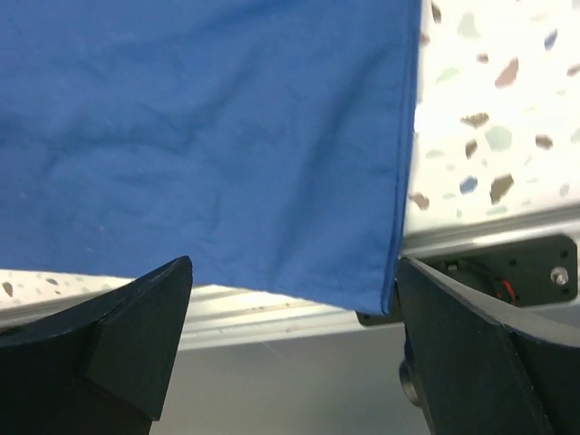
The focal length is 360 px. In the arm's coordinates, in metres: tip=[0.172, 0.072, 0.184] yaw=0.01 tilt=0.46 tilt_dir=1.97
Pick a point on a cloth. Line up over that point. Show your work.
Cloth: pixel (232, 135)
Spot straight below the gripper: (334, 156)
Gap right in the picture ≈ -0.089 m
Gap up in the picture ≈ 0.014 m
Picture right, in the arm's axes = (cos(yaw), sin(yaw)) = (cos(0.01), sin(0.01)) = (1.000, 0.010)
Picture up, in the arm's axes = (-sin(yaw), cos(yaw)) = (-0.010, 1.000)
Move = gap right × picture right + gap up × picture up = -0.089 × (1.000, 0.010) + 0.014 × (-0.010, 1.000) = (-0.089, 0.013) m
New position = tip + move = (0.172, 0.072) + (-0.089, 0.013) = (0.083, 0.085) m
Distance to move = √((-0.089)² + 0.013²) = 0.090 m
Lined up to begin with (within 0.02 m)? 0.090 ≥ 0.02, so no
